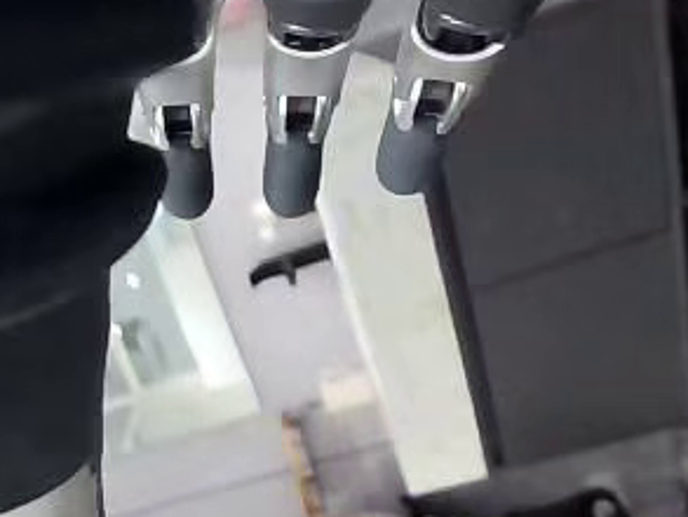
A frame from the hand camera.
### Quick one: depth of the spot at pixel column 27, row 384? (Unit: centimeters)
5.9 centimeters

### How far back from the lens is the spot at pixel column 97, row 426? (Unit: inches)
2.8 inches

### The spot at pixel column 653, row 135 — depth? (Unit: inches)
47.2 inches

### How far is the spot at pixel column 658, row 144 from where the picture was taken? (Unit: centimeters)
120.5 centimeters

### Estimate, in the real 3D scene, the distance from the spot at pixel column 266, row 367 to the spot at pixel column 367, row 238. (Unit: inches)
19.6 inches

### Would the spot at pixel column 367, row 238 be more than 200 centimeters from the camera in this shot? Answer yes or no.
no

